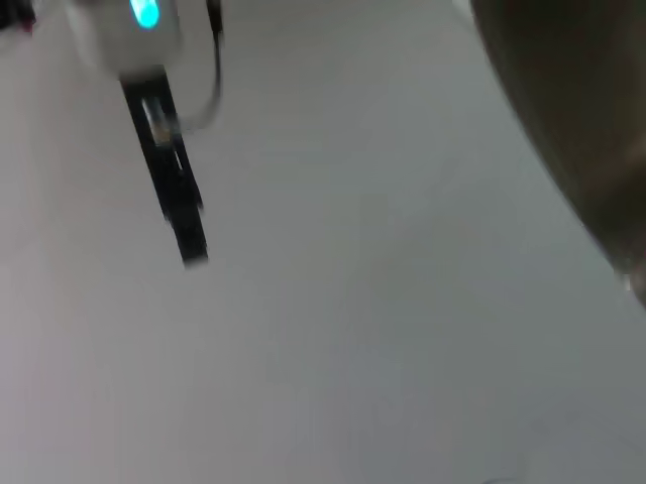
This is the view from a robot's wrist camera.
Query: Quick one: depth of the surface at 465,457 in cm? Roughly is fine. Digits only.
Result: 43
Query: Quick one: depth of the surface at 292,329 in cm? Roughly is fine. Digits only.
Result: 45
Query: Quick one: depth of the surface at 284,57 in cm? Roughly is fine. Digits only.
Result: 46
Query: Quick one: depth of the surface at 638,446 in cm? Roughly is fine. Digits only.
Result: 43
Query: Quick one: depth of the surface at 241,396 in cm? Roughly is fine. Digits only.
Result: 44
